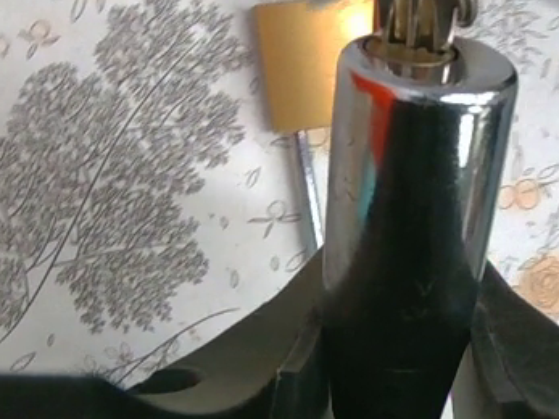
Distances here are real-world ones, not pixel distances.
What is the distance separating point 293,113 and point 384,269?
16.6 centimetres

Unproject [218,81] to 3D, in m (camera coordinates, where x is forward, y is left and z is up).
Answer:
(0.253, 0.021, 0.046)

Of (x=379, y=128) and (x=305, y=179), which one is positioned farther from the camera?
(x=305, y=179)

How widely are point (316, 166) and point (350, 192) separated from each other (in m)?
0.180

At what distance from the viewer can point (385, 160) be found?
0.076 m

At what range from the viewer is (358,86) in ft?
0.243

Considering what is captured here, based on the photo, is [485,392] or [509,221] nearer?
[485,392]

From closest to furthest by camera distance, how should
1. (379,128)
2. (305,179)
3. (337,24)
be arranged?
1. (379,128)
2. (337,24)
3. (305,179)

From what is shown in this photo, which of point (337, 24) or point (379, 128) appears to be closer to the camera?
point (379, 128)

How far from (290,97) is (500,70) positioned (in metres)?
0.171

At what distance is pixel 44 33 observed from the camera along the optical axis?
0.244m

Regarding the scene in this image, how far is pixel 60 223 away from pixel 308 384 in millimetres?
187

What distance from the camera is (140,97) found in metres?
0.251

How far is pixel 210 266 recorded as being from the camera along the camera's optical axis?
0.263m

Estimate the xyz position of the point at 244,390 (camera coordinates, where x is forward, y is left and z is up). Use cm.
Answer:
(7.3, 0.3, -1.8)

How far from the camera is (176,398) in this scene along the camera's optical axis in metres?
0.070

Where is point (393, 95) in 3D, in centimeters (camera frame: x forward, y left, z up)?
(7.1, -1.2, 1.2)

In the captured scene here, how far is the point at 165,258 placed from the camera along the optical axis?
261mm

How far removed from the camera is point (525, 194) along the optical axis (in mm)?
274

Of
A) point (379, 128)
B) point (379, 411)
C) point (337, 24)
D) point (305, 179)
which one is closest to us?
point (379, 128)

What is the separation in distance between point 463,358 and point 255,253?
0.541 ft

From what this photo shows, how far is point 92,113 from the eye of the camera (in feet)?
0.820
